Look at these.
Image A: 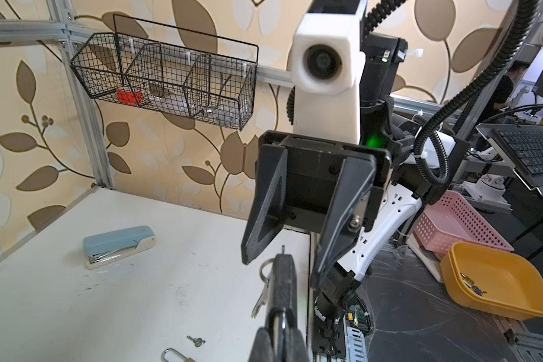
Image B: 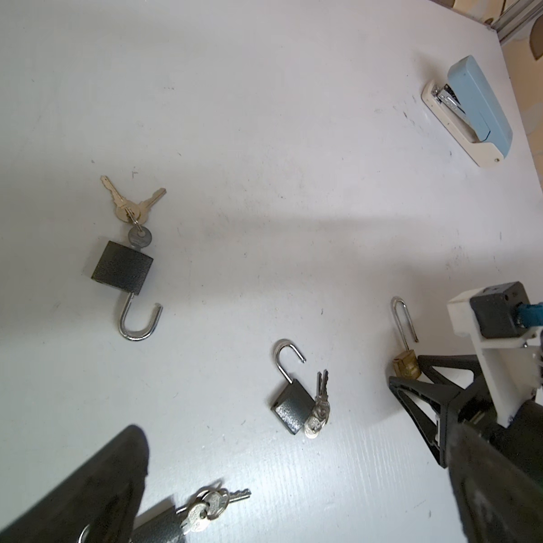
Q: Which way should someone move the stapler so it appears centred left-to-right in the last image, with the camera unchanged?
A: left
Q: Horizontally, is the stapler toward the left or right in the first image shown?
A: left
